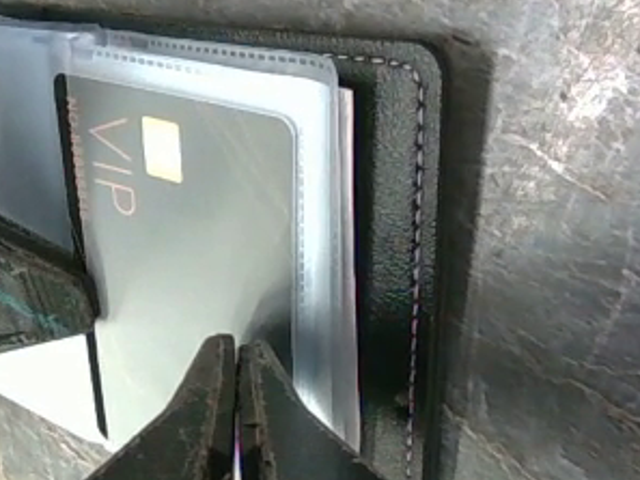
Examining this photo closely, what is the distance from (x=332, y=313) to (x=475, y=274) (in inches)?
0.93

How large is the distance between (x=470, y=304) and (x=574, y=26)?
0.140 ft

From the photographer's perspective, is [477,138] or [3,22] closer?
[477,138]

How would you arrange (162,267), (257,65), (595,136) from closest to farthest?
(595,136), (257,65), (162,267)

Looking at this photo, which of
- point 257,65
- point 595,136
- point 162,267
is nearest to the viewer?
point 595,136

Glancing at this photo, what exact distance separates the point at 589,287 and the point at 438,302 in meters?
0.024

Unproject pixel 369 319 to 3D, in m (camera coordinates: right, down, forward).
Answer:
(0.008, 0.013, 0.135)

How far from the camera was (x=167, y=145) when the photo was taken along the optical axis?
0.149 m

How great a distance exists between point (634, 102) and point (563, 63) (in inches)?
0.41

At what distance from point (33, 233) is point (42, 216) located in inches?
0.49

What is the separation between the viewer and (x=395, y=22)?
126mm

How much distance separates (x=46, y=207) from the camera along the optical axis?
0.592ft

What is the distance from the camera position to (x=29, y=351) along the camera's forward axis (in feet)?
0.654

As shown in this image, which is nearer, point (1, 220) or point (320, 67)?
point (320, 67)

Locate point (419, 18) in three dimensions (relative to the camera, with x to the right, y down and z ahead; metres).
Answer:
(0.014, -0.032, 0.123)

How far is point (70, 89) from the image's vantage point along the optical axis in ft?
0.534

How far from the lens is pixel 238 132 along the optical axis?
137mm

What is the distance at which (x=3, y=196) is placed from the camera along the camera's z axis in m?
0.193

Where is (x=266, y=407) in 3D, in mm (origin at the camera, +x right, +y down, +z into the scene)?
(-7, 21, 107)

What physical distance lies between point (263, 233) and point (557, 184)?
48 mm

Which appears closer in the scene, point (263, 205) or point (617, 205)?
point (617, 205)

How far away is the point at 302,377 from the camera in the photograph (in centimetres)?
14.5

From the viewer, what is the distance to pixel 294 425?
10.1 cm
